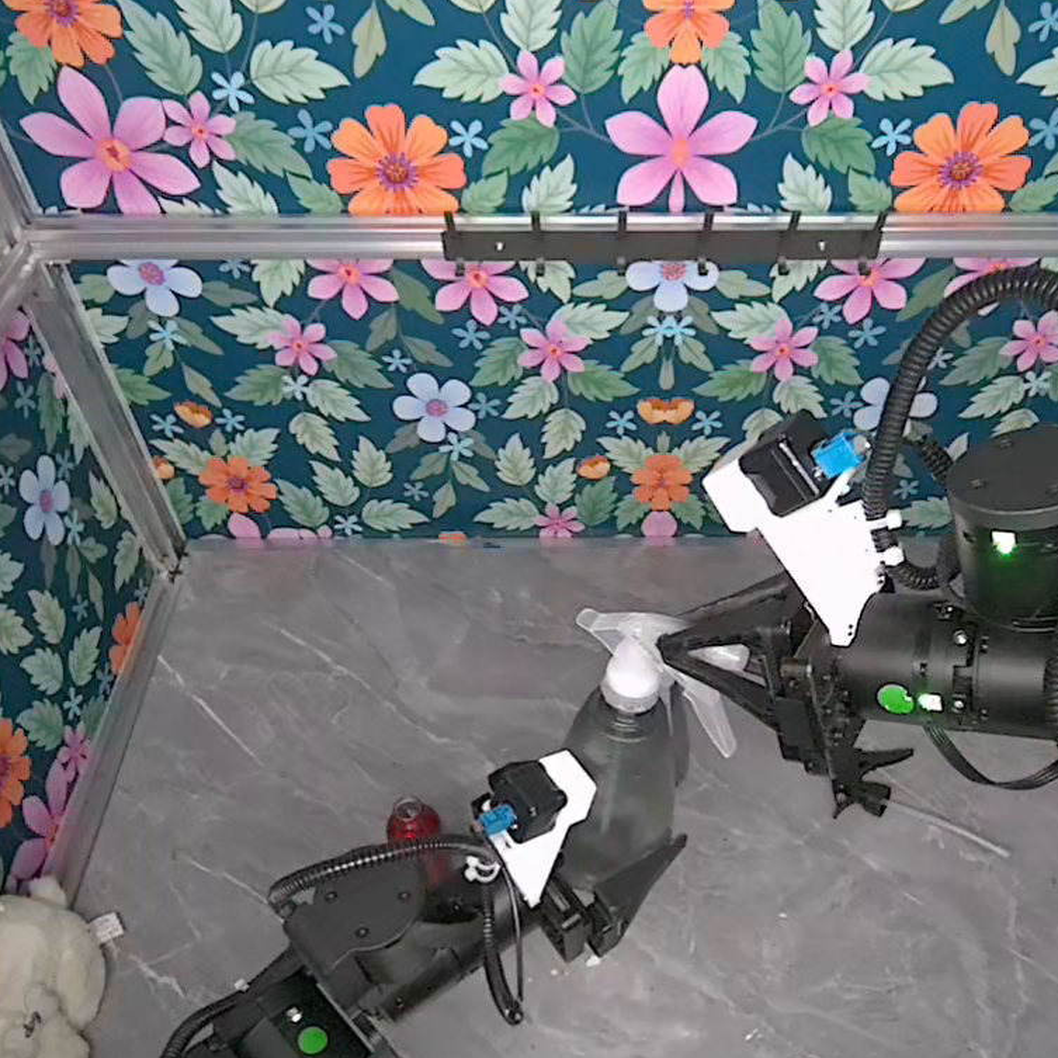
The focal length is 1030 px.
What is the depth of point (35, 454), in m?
1.018
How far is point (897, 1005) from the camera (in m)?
0.887
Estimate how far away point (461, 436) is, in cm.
115.1
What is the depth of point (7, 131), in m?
0.891
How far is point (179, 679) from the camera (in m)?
1.106
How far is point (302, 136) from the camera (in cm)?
89.1
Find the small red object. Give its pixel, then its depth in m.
(410, 824), 0.871 m
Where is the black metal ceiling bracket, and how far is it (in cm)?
(536, 243), 93.6 cm
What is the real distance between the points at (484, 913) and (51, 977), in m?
0.479
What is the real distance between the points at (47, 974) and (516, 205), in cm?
77.9
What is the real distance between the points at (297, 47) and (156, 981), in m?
0.797
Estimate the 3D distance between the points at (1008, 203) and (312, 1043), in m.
0.902
